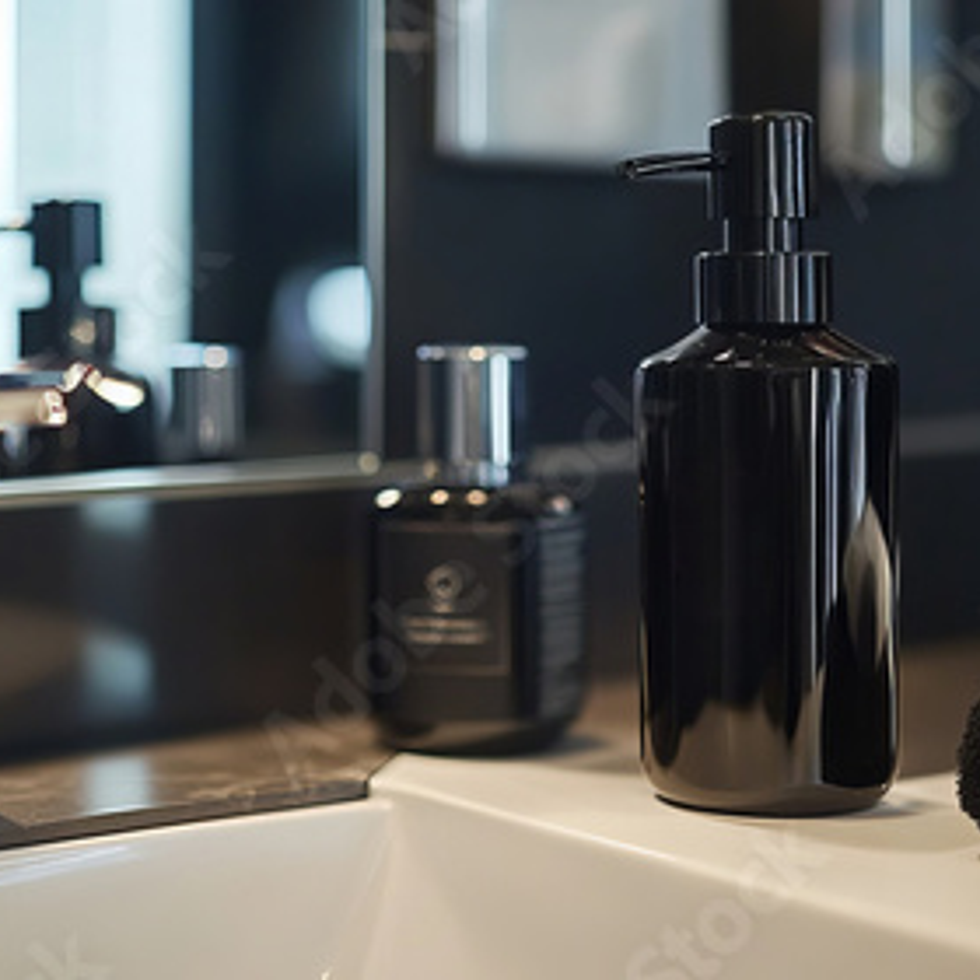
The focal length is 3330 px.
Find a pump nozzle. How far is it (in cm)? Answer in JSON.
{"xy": [757, 218], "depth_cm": 91.5}
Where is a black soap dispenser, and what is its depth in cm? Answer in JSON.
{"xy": [764, 512], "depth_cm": 90.4}
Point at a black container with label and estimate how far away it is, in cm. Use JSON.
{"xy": [474, 575], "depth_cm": 101.1}
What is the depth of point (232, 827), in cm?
93.2
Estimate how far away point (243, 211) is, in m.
1.069
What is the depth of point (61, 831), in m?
0.913
